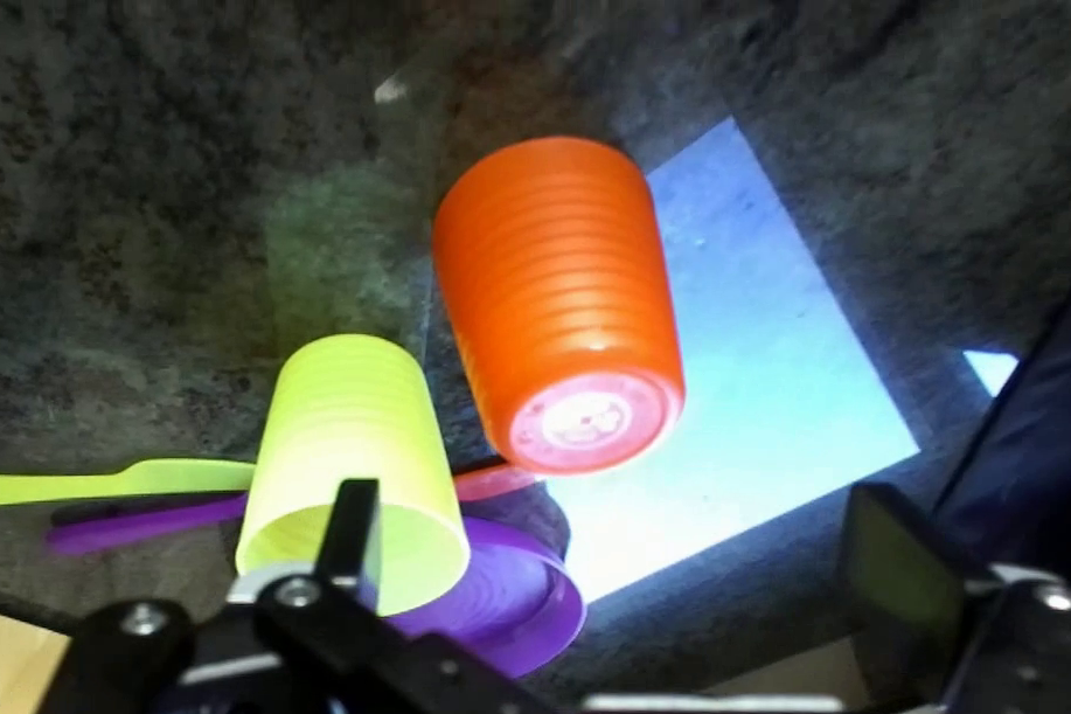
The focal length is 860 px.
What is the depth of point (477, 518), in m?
0.425
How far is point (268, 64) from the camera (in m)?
0.239
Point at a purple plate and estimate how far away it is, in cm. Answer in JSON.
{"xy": [510, 611], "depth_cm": 49.3}
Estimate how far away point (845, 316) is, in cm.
33.7
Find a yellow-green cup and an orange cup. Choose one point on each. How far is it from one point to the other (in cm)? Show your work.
Yellow-green cup: at (349, 428), depth ≈ 27.9 cm
Orange cup: at (551, 272), depth ≈ 23.5 cm
Difference in the image plane ≈ 7.4 cm
Depth difference = 27.9 − 23.5 = 4.4 cm
Total distance = √(difference in the image plane² + depth difference²) = √(7.4² + 4.4²) = 8.6 cm
